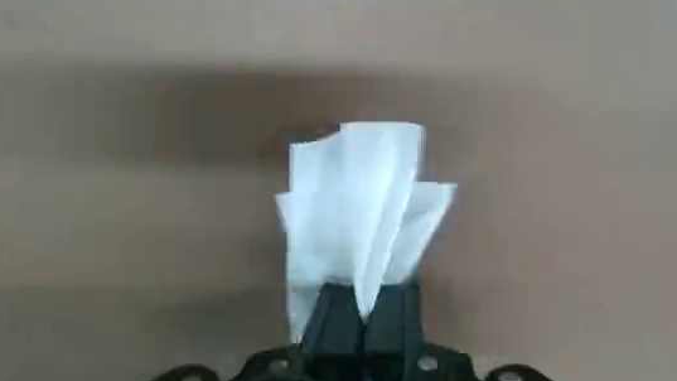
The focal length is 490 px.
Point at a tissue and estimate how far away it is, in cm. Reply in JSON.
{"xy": [361, 216], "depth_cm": 14.6}
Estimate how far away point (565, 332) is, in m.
0.195
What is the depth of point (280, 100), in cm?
15.3
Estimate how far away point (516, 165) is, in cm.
17.3
